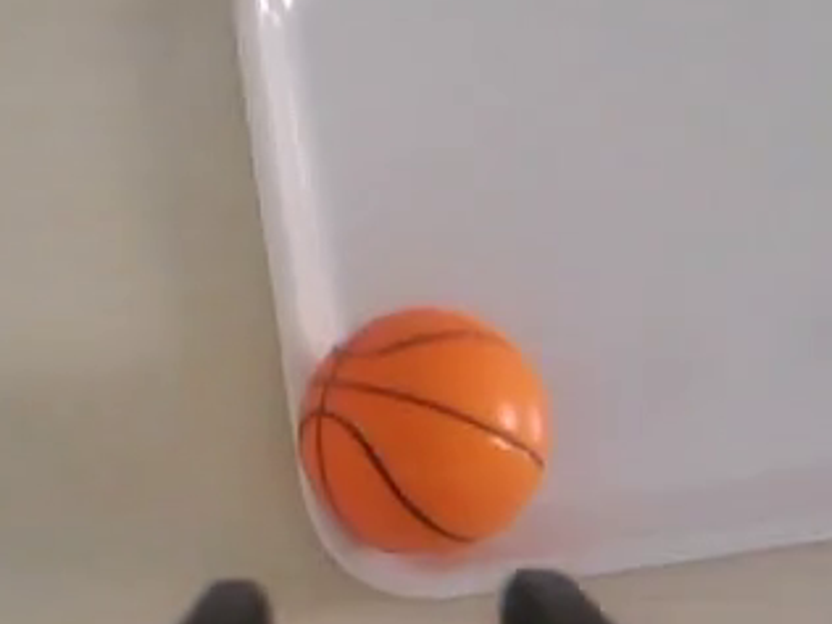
**Camera-to-white tray range? (in cm)**
37.0 cm.

**Camera-to-orange ball range? (in cm)**
28.1 cm.

**How wide does the hand have to open to take the orange ball? (in cm)**
5.6 cm.

**Tell me how far it is between the orange ball @ column 425, row 430 and the white tray @ column 812, row 154. (in cm)**
16.3 cm.

